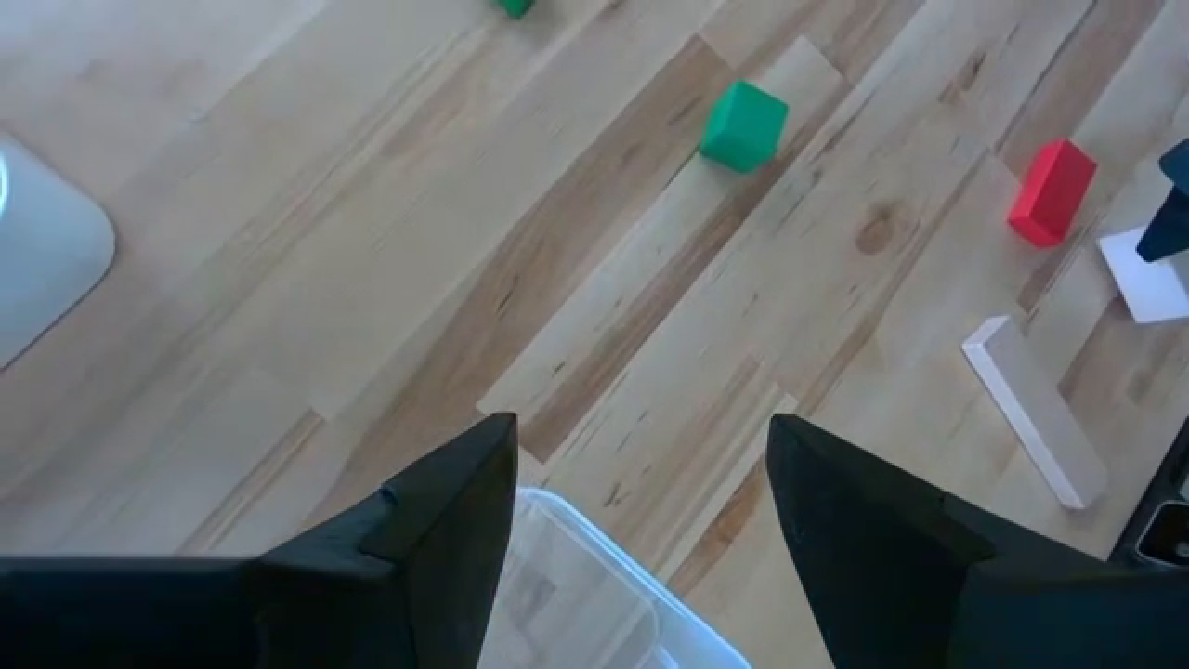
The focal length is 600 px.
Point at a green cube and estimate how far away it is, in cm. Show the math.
Location: (740, 138)
Opposite edges: (728, 166), (762, 92)
Apparent size = sqrt((762 - 728)^2 + (166 - 92)^2) = 81 px
Actual size: about 4.0 cm
Depth = focal length * actual size / apparent size = 600 * 4.0 / 81 = 29.6 cm
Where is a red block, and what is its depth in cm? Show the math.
Location: (1063, 168)
Opposite edges: (1030, 240), (1073, 146)
Apparent size = sqrt((1073 - 1030)^2 + (240 - 146)^2) = 103 px
Actual size: about 6.4 cm
Depth = focal length * actual size / apparent size = 600 * 6.4 / 103 = 37.3 cm
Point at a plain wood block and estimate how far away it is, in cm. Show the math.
Location: (1033, 407)
Opposite edges: (982, 326), (1094, 501)
Apparent size = sqrt((1094 - 982)^2 + (501 - 326)^2) = 208 px
Actual size: about 12.8 cm
Depth = focal length * actual size / apparent size = 600 * 12.8 / 208 = 36.9 cm
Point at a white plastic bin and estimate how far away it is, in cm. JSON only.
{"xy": [584, 614], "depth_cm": 29.5}
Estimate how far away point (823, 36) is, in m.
0.350
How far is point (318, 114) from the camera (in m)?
0.280
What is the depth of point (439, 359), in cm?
28.6
